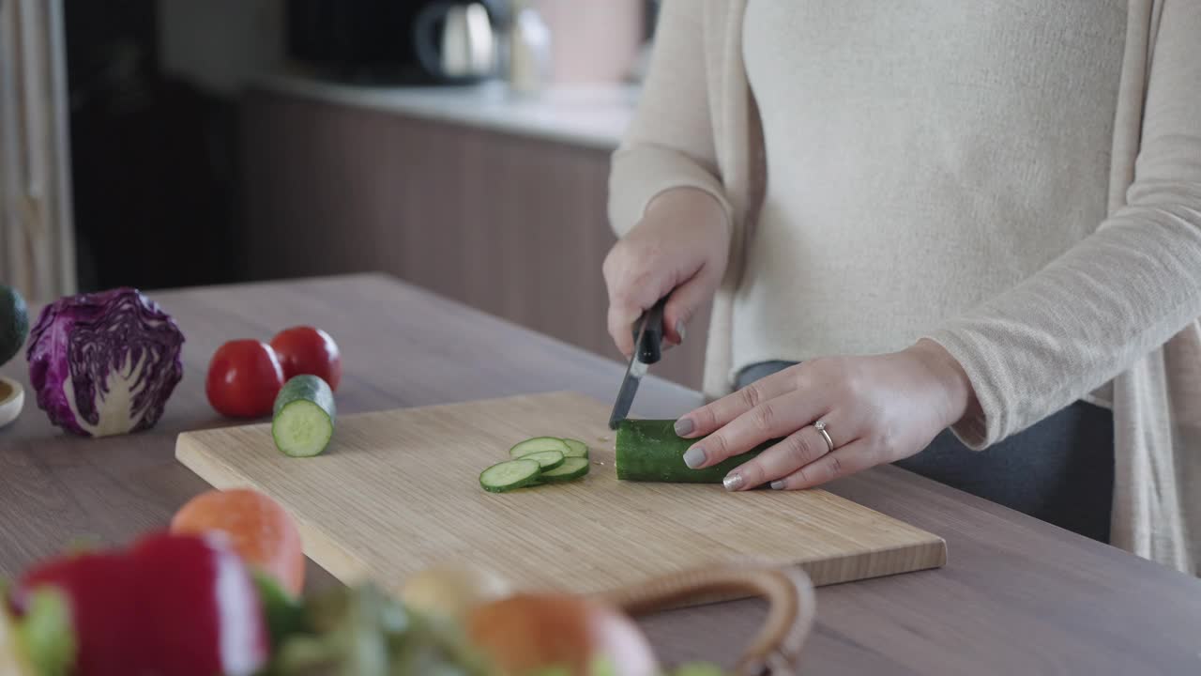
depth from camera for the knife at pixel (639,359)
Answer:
1.64 m
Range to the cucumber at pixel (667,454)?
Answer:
1.45 m
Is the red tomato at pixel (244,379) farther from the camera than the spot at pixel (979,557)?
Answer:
yep
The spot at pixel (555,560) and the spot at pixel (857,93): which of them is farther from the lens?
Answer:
the spot at pixel (857,93)
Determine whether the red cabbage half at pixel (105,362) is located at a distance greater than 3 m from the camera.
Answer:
nope
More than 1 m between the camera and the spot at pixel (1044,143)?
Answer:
yep
